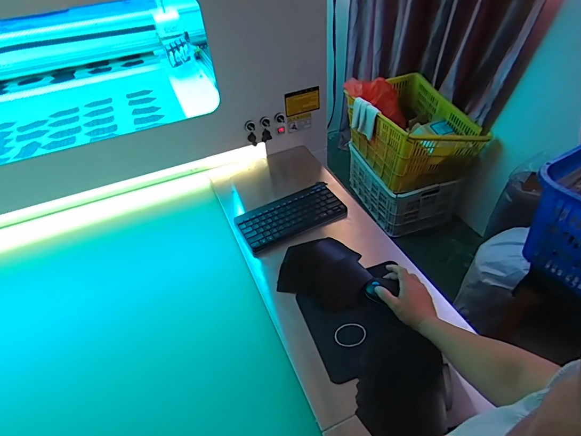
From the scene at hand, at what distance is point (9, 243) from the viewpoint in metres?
0.996

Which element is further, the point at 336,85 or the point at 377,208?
the point at 336,85

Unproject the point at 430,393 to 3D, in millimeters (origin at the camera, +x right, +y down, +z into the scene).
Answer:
(234, 294, 575)

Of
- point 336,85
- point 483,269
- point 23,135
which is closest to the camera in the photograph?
point 483,269

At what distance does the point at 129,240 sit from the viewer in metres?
1.037

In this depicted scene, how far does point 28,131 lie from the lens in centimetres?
150.4

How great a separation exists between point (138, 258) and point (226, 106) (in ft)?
1.735

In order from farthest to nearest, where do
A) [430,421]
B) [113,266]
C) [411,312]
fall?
[113,266], [411,312], [430,421]

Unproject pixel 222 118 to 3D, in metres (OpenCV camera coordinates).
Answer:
(-0.214, -0.312, 1.071)

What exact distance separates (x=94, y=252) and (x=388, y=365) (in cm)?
87.2

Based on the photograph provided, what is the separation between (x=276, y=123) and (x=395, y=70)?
1399 millimetres

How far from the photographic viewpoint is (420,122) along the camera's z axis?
1.981 m

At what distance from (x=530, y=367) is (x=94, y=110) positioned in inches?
72.64

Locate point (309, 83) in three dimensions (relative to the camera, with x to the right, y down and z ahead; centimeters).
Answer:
(5.9, -42.1, 107.8)

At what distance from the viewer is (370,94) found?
192.7 cm

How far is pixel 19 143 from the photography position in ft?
4.697

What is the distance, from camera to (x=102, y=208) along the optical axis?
1.054m

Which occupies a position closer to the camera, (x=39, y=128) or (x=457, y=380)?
(x=457, y=380)

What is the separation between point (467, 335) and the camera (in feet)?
1.853

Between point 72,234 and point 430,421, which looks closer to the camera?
point 430,421

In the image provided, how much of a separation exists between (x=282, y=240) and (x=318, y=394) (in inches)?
14.44

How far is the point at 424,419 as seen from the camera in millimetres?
556

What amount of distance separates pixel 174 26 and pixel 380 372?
6.656 feet
